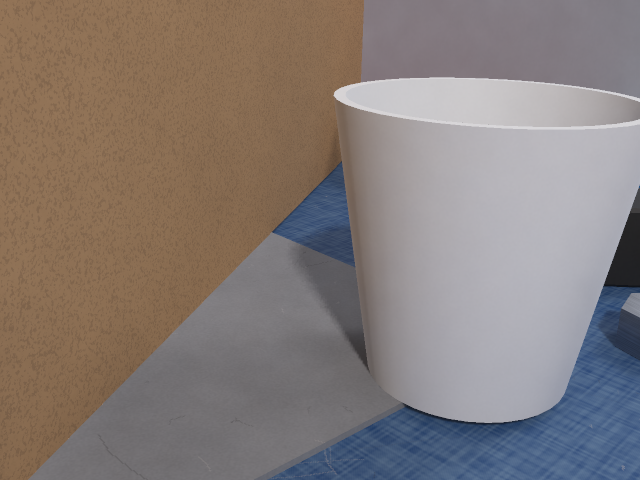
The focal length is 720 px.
[request] How far off is the cup at (x=483, y=233) from whoever took this picture in cm? Digits only.
[reply] 16.1
[request] Is the camera closer to point (x=42, y=81) than to point (x=198, y=299)?
[reply] yes
[request] What is the distance between the camera and point (x=50, y=352) in cm? Digits only.
[reply] 16.6
[request] Need depth of point (x=237, y=209) from the camera. Give it in cm. Digits only.
[reply] 27.7
[request] How much more distant than point (x=67, y=400) is point (x=346, y=324) in cm? Digits only.
[reply] 6.4
[request] Depth of point (x=547, y=276) from the viewer in cm? Digits only.
[reply] 16.7
